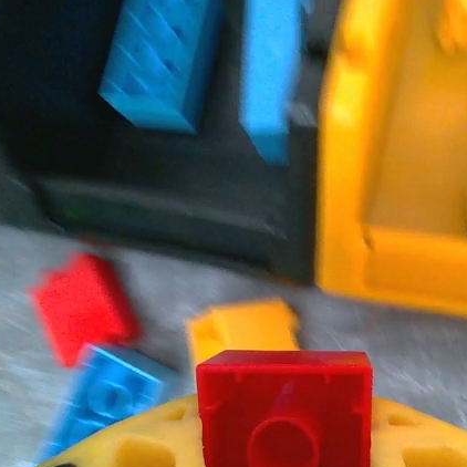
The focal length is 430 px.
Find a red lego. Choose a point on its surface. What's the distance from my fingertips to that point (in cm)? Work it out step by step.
Where the fingertips would meet: pixel (297, 420), depth ≈ 9.3 cm
Red lego: pixel (283, 438), depth ≈ 7.2 cm
Forward = object depth − fingertip depth = 7.2 − 9.3 = -2.1 cm
Right of the fingertips ≈ -0.2 cm
Down from the fingertips ≈ -0.5 cm
Total distance = √(forward² + right² + down²) = √((-2.1)² + (-0.2)² + (-0.5)²) = 2.2 cm
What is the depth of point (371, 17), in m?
0.11
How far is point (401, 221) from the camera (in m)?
0.17
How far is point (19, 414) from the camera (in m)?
0.19
